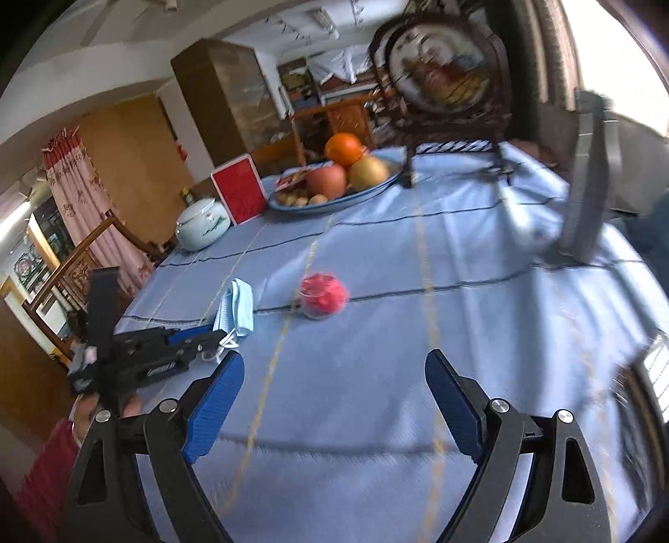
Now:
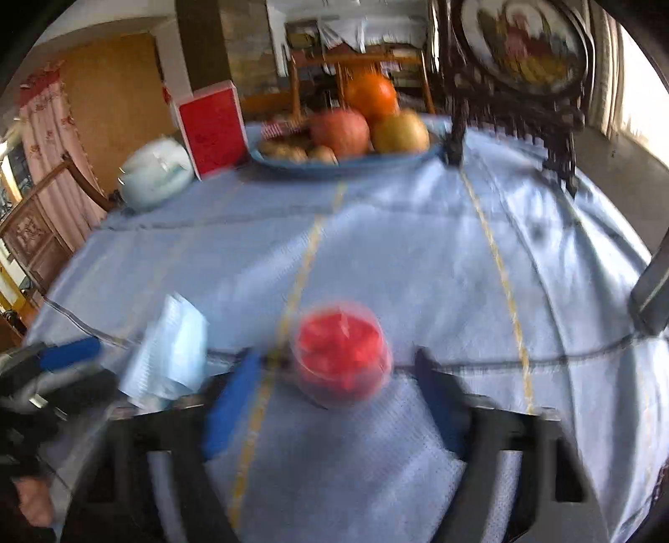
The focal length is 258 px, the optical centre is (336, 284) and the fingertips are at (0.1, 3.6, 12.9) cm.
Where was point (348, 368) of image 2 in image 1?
[323, 296]
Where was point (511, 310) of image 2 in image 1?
[424, 265]
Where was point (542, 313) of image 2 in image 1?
[447, 264]
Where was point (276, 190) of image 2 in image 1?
[290, 225]
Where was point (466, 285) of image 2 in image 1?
[397, 257]
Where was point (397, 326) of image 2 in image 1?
[354, 282]
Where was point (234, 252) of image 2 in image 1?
[267, 263]
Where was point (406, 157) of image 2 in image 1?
[371, 188]
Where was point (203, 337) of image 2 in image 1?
[254, 304]
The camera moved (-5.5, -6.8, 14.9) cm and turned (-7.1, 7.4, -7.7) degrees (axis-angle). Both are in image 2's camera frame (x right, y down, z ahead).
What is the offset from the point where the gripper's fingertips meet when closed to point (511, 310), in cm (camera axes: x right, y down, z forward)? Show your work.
In image 1: (424, 265)
Lens distortion: too large to triangulate
Depth by eye ≈ 15.6 cm
Right of the camera ≈ 12.8 cm
Down from the camera ≈ 1.9 cm
From the fingertips = (right, down, depth) − fingertips = (12.8, 1.9, 15.6) − (0.1, 3.6, 12.9) = (12.7, -1.7, 2.7) cm
If I closed now, would that point be between the fingertips? no
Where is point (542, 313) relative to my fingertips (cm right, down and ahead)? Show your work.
In image 1: (447, 264)
Lens distortion: too large to triangulate
Depth by eye ≈ 15.0 cm
Right of the camera ≈ 15.8 cm
Down from the camera ≈ 2.2 cm
From the fingertips = (right, down, depth) − fingertips = (15.8, 2.2, 15.0) − (0.1, 3.6, 12.9) = (15.7, -1.4, 2.1) cm
If I closed now, would that point be between the fingertips? no
